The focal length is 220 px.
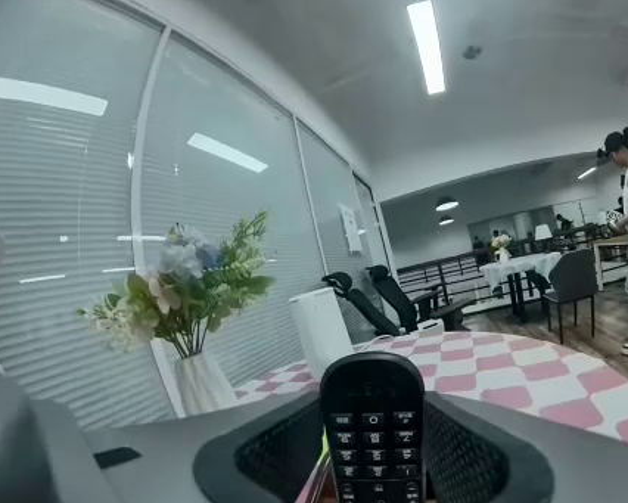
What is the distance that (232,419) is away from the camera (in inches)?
2.42

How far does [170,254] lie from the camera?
0.789ft

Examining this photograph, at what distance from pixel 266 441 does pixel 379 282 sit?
209.0 cm

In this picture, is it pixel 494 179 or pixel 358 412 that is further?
pixel 494 179

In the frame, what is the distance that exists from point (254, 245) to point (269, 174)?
113.7 centimetres

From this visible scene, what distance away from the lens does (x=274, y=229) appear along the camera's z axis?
123.2 cm

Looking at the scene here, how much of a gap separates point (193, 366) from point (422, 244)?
4108 mm

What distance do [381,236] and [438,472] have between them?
10.986ft

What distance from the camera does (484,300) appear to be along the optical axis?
8.713 feet

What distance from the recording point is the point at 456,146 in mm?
2792

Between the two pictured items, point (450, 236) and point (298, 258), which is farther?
point (450, 236)

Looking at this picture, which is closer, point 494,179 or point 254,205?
point 254,205

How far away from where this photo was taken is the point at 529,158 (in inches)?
86.30

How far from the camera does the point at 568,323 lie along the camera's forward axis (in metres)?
1.19

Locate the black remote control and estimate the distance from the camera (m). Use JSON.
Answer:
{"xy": [375, 472], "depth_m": 0.071}

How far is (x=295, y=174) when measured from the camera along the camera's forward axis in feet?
5.13

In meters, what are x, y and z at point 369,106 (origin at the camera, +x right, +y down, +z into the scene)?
(0.618, -1.885, 2.623)

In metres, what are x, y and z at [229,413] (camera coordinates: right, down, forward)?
(-0.032, 0.054, 0.065)
